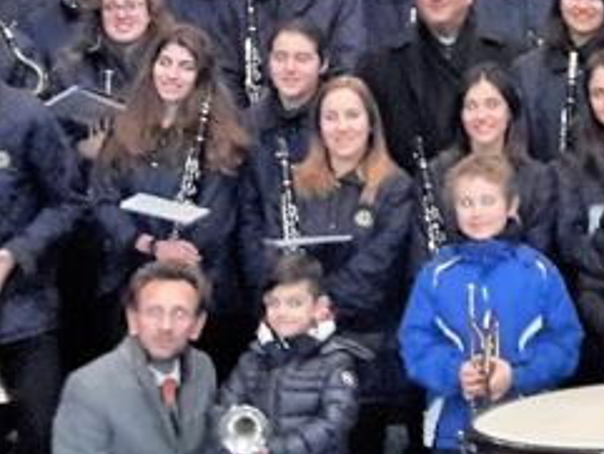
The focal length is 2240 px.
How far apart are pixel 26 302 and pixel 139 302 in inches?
30.6

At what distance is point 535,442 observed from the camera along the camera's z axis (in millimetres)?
4923

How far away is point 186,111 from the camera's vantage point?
6.69m

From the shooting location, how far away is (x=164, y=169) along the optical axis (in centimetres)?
670

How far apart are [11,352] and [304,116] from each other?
112 cm

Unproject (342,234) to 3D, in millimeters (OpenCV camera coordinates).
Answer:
(116, 22, 6470)

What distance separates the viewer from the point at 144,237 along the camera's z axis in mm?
6665

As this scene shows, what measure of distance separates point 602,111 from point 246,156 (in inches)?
43.0

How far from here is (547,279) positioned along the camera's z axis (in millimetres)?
6062

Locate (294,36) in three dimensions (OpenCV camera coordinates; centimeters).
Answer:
(-2, -57, 669)

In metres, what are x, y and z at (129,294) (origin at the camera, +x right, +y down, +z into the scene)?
(-0.47, 0.18, 6.19)

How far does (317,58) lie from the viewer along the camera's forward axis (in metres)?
6.74

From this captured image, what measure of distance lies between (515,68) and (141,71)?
46.8 inches

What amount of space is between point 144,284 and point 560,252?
1.20 meters

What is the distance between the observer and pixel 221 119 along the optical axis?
21.9ft

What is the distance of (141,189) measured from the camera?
672 centimetres

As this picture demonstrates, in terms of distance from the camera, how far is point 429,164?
22.0 ft

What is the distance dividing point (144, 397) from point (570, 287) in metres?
1.26
